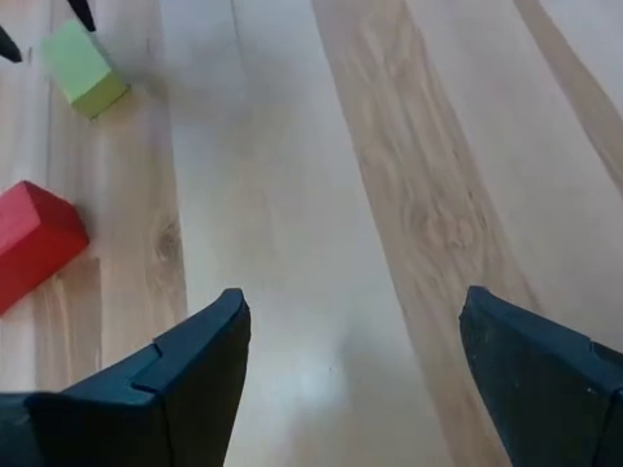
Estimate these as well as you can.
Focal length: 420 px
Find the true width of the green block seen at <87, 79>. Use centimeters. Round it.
3 cm
